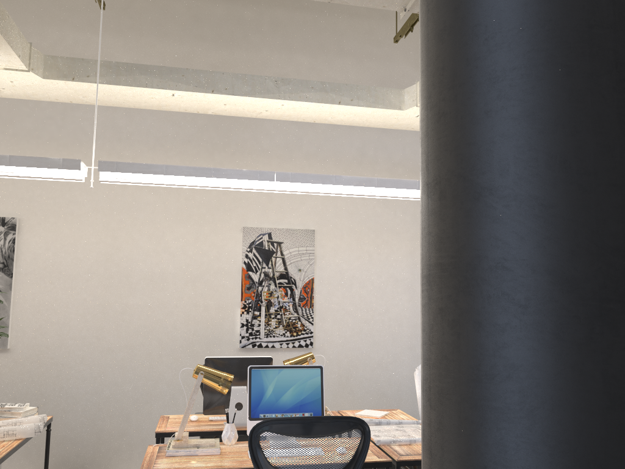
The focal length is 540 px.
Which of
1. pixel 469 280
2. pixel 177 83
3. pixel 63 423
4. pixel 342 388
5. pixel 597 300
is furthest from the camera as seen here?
pixel 342 388

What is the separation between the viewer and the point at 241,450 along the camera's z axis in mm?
3208

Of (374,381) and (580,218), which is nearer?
(580,218)

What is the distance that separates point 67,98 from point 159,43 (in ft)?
5.43

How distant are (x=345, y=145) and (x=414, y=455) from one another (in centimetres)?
341

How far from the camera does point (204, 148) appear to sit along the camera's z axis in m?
5.41

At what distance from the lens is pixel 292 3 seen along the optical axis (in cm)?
574

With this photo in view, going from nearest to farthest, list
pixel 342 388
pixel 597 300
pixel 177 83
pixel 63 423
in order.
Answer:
pixel 597 300 → pixel 177 83 → pixel 63 423 → pixel 342 388

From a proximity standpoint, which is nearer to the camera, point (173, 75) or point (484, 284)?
point (484, 284)

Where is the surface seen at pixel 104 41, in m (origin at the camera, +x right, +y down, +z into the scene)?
(-2.05, -1.98, 5.31)

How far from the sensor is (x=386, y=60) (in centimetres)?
589

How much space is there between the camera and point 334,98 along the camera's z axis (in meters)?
4.12

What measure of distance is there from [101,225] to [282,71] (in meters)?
2.39

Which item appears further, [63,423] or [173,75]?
[63,423]

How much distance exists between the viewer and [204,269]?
17.3 feet

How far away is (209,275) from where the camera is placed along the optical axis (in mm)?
5291

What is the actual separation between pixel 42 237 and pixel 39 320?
2.49 feet

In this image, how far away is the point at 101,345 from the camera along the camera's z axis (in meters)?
5.03

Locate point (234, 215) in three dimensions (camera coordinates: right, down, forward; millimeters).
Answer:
(-776, -269, 5399)

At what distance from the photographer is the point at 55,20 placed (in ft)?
17.2

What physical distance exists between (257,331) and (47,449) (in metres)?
2.04

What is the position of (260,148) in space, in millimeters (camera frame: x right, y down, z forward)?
(-526, -966, 5520)

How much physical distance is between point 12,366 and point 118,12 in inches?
138
